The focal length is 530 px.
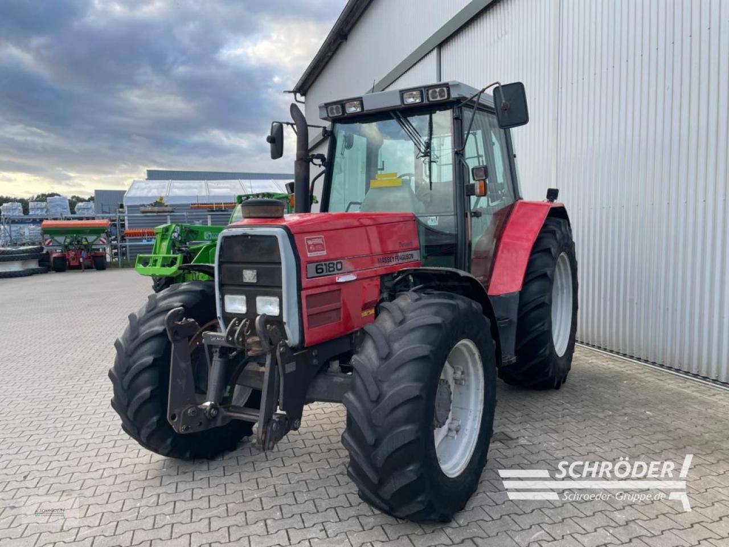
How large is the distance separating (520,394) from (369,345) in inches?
99.3

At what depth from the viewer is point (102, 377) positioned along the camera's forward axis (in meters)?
5.79

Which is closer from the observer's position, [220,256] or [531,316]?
[220,256]

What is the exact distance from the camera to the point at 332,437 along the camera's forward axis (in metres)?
3.90

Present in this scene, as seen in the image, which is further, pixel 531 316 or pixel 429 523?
pixel 531 316

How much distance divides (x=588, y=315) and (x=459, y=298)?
4054 mm

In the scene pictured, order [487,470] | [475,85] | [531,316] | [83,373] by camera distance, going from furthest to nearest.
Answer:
[475,85] → [83,373] → [531,316] → [487,470]

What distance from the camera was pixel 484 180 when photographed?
352 cm

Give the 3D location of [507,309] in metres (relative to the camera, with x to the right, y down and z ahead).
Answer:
(1.07, 0.27, 4.01)

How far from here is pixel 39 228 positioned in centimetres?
2564

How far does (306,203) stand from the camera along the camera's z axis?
4.25 meters

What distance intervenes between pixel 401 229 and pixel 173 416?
1750 millimetres

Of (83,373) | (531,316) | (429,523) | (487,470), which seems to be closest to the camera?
(429,523)

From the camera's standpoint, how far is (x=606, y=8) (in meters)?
5.74

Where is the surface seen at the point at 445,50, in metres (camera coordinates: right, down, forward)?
(1.44, -3.95, 9.48)

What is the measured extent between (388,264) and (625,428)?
7.17 feet

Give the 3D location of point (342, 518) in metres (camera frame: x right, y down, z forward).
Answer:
(-0.11, 1.28, 2.79)

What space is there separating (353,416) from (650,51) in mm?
4882

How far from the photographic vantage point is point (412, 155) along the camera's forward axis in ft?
12.1

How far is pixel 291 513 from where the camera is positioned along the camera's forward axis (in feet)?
9.41

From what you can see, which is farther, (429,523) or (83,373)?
(83,373)

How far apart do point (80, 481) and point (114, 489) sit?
308 mm

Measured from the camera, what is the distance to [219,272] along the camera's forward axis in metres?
3.07
